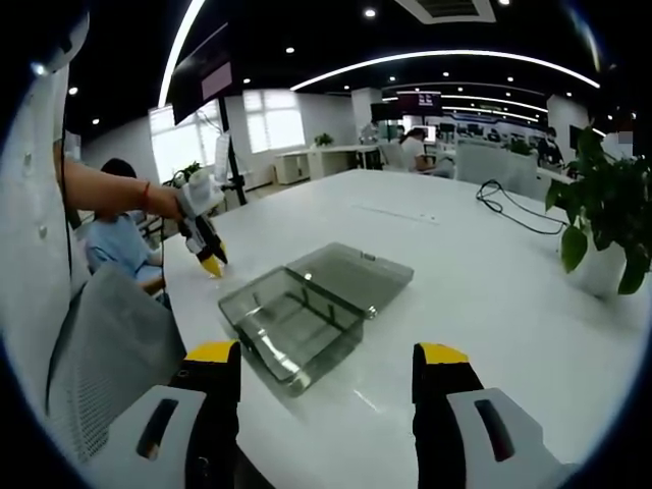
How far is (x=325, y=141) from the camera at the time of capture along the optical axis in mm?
4210

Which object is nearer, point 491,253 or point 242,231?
point 491,253

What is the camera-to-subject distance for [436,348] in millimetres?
82

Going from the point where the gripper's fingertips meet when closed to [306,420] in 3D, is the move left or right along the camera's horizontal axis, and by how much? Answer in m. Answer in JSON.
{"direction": "left", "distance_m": 0.024}

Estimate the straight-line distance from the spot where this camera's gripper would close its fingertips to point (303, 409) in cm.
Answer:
10.9

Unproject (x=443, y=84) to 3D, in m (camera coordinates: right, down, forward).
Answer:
(3.192, -4.512, 3.915)

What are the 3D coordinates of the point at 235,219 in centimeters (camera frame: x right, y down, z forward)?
(-32.2, -10.6, 71.3)

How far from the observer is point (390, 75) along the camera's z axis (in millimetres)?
4106

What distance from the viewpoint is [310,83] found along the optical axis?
448.1 centimetres

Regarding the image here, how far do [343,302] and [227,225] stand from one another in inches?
22.70

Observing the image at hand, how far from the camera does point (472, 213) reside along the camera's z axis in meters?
0.530

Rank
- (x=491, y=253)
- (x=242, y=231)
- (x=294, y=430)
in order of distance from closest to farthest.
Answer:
(x=294, y=430)
(x=491, y=253)
(x=242, y=231)

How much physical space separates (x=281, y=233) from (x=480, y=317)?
475 mm

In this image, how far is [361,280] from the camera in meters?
0.300

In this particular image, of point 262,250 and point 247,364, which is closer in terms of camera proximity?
point 247,364

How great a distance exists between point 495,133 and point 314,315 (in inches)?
291.04

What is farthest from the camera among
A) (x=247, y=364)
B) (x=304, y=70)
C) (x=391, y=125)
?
(x=304, y=70)

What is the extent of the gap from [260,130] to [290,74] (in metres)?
1.686

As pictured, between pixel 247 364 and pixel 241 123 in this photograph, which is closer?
pixel 247 364

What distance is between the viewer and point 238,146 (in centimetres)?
442.4

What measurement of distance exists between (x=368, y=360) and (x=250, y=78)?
231.30 inches

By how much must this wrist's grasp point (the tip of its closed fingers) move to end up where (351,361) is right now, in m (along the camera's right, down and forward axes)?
(0.024, 0.063, 0.090)

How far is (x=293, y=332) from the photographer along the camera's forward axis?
26.2 cm

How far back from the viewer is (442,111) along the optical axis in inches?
77.31

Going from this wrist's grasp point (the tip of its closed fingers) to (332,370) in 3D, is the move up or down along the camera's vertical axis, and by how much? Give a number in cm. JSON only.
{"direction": "down", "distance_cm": 7.0}

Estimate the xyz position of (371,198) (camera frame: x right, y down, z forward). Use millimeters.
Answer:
(155, -178, 724)

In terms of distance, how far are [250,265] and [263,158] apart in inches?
206.99
